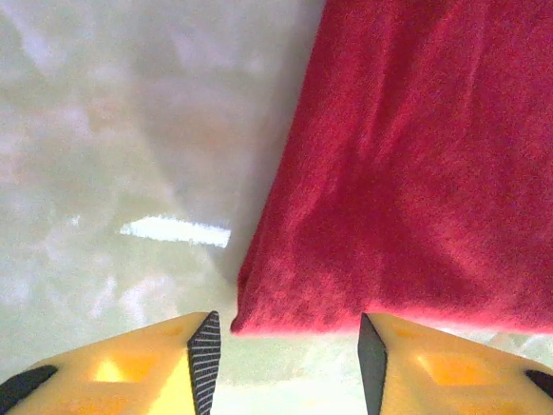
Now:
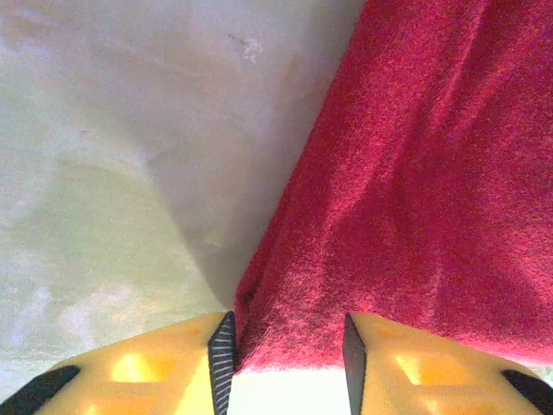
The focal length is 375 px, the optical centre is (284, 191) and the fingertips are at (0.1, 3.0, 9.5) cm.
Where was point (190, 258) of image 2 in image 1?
[205, 254]
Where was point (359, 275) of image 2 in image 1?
[320, 260]
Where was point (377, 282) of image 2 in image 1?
[334, 264]
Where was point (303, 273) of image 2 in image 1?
[279, 259]
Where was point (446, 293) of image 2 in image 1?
[388, 270]
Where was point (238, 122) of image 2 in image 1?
[230, 163]
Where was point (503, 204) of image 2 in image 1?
[422, 204]
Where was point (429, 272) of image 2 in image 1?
[373, 255]
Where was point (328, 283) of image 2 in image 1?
[298, 266]
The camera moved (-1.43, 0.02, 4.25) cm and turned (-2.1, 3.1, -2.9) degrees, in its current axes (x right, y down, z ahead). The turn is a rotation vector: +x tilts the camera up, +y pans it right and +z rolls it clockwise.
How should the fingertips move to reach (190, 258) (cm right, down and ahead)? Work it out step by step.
In image 1: (205, 254)
Lens distortion: small
Without the rotation = (205, 254) rotated by (2.1, -3.1, 2.9) degrees = (181, 236)
Disparity in y = 236 - 258 = -22 px
Pixels from centre = 236 - 191 = 45 px
Depth = (focal length * move down - pixels from centre * move ahead) / disparity = (375 * 0.02 - 45 * 4.25) / (-22) = (7.5 - 191.25) / (-22) = -183.75 / (-22) = 8.4 cm
Right of the camera = (x - centre x) * depth / focal length = (190 - 284) * 8.4 / 375 = -2.1 cm
Down from the camera = (y - centre y) * depth / focal length = (258 - 191) * 8.4 / 375 = 1.5 cm
From the fingertips = (right, down, depth) - fingertips = (-2.1, 1.5, 8.4) - (0.1, 3.0, 9.5) = (-2.2, -1.5, -1.1) cm
Is that point where the fingertips would close? no
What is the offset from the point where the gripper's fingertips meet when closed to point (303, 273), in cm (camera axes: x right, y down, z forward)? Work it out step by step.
In image 1: (279, 259)
Lens distortion: small
Without the rotation = (279, 259) rotated by (2.1, -3.1, 2.9) degrees = (256, 244)
Disparity in x = 256 - 303 = -47 px
Pixels from centre = 256 - 284 = -28 px
Depth = (focal length * move right - pixels from centre * move ahead) / disparity = (375 * (-1.43) - (-28) * 4.25) / (-47) = (-536.25 - (-119)) / (-47) = -417.25 / (-47) = 8.9 cm
Right of the camera = (x - centre x) * depth / focal length = (303 - 284) * 8.9 / 375 = 0.5 cm
Down from the camera = (y - centre y) * depth / focal length = (273 - 191) * 8.9 / 375 = 1.9 cm
From the fingertips = (right, down, depth) - fingertips = (0.5, 1.9, 8.9) - (0.1, 3.0, 9.5) = (0.4, -1.1, -0.6) cm
Is that point where the fingertips would close? maybe
